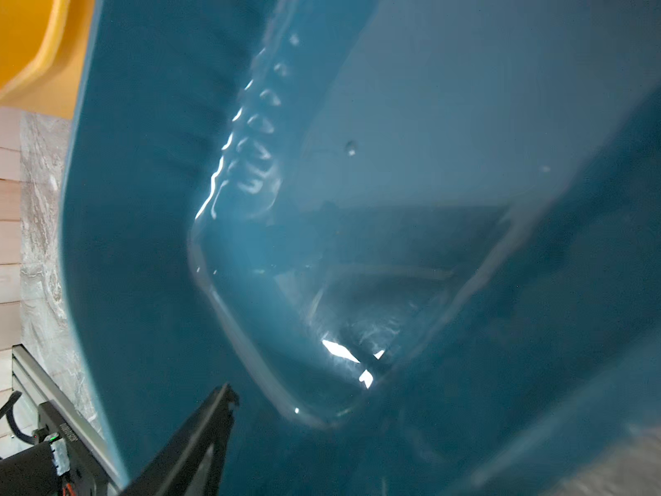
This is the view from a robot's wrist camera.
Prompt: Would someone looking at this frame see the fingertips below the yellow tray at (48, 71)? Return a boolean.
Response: true

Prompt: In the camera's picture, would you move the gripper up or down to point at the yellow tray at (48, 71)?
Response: up

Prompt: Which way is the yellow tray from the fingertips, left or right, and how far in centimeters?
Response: left 14.7

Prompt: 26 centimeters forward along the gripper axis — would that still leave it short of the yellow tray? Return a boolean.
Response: false

